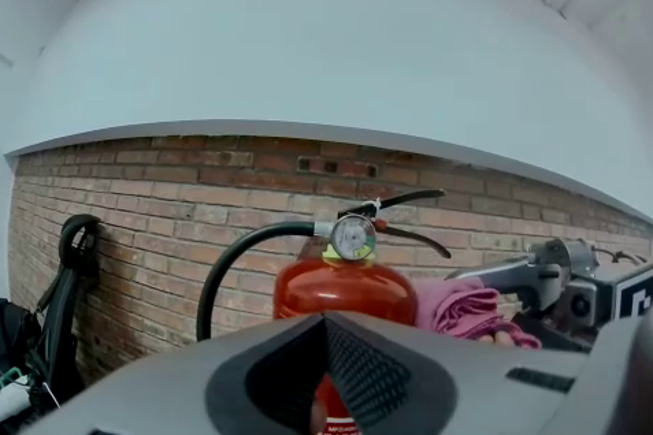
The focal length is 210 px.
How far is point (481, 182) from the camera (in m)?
0.58
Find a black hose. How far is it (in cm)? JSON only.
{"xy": [290, 227], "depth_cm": 18.5}
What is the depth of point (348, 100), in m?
0.45
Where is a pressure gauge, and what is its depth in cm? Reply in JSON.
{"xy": [352, 240], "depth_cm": 16.3}
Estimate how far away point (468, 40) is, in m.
0.47
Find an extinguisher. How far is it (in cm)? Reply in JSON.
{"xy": [337, 274], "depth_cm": 15.4}
